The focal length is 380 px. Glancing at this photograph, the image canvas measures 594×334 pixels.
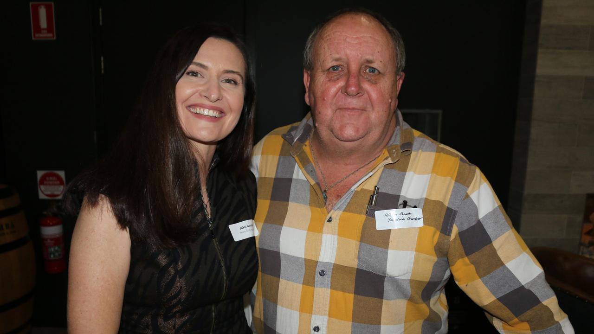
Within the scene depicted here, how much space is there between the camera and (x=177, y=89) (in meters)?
1.29

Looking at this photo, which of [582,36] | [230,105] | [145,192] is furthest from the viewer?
[582,36]

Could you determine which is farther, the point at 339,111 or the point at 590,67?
the point at 590,67

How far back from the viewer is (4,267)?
2219mm

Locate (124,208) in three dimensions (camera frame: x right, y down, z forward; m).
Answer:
(-0.53, 0.13, 1.15)

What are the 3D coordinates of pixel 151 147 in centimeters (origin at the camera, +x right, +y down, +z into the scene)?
(-49, -6, 125)

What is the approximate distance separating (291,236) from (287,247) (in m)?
0.05

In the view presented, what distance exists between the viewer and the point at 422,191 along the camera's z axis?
1354 mm

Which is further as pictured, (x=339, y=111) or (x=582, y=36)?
(x=582, y=36)

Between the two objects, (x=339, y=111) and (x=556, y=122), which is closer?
(x=339, y=111)

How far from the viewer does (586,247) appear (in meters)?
3.06

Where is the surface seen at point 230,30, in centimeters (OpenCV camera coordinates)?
(-25, -52, 141)

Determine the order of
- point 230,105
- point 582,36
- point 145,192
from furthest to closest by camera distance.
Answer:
point 582,36
point 230,105
point 145,192

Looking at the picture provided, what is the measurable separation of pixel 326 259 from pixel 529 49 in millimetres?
2589

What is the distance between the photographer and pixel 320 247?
4.56ft

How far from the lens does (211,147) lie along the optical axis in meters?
1.51

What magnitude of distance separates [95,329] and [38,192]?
7.98 feet

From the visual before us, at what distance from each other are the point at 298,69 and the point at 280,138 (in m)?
1.34

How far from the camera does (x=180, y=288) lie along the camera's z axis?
1.21 metres

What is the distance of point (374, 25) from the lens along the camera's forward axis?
1.46 metres

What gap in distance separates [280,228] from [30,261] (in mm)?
1909

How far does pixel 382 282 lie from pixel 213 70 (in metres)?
0.97

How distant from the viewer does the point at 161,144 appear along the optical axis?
1.26m
